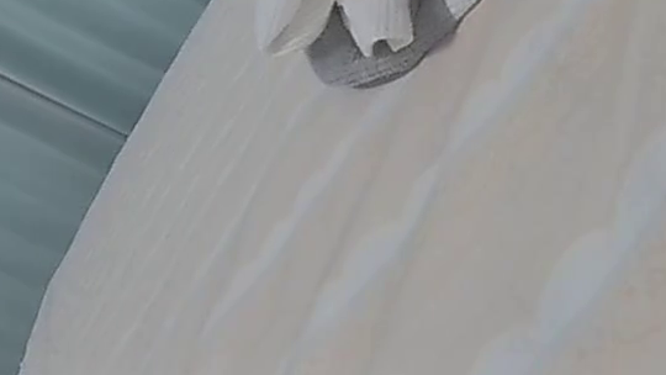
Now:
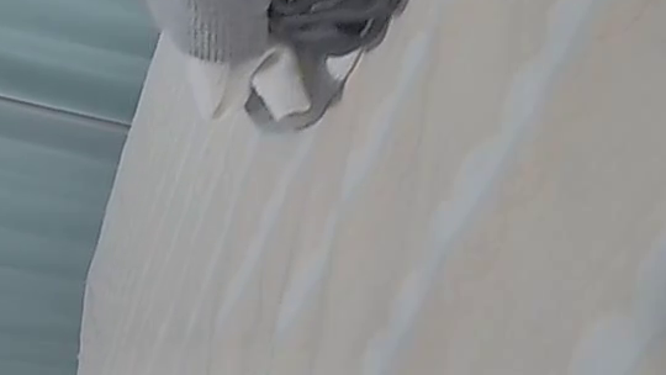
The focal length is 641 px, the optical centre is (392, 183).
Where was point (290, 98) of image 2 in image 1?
[389, 22]
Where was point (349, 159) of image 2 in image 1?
[469, 99]
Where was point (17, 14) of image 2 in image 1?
out of view
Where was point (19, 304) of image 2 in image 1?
out of view
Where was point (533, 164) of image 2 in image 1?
out of view
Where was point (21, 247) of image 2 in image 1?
out of view
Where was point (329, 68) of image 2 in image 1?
out of view
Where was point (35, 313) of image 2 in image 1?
out of view
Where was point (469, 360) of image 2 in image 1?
out of view
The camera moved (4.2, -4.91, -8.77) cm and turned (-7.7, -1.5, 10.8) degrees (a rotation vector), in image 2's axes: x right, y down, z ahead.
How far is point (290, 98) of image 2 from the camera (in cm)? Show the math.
Match in image 1: (389, 22)
Lens distortion: small
Without the rotation = (389, 22) rotated by (7.7, 1.5, -10.8) degrees = (366, -71)
Shift in y = -71 - 98 = -169 px
Pixels from centre = -71 - 183 = -254 px
Depth = (focal length * move down - pixels from centre * move ahead) / shift = (641 * (-4.91) - (-254) * (-8.77)) / (-169) = (-3147.31 - 2227.58) / (-169) = -5374.89 / (-169) = 31.8 cm
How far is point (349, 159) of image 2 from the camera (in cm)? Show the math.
Match in image 1: (469, 99)
Lens distortion: small
Without the rotation = (469, 99) rotated by (7.7, 1.5, -10.8) degrees = (463, -6)
Shift in y = -6 - 159 = -165 px
Pixels from centre = -6 - 183 = -189 px
Depth = (focal length * move down - pixels from centre * move ahead) / shift = (641 * (-4.91) - (-189) * (-8.77)) / (-165) = (-3147.31 - 1657.53) / (-165) = -4804.84 / (-165) = 29.1 cm
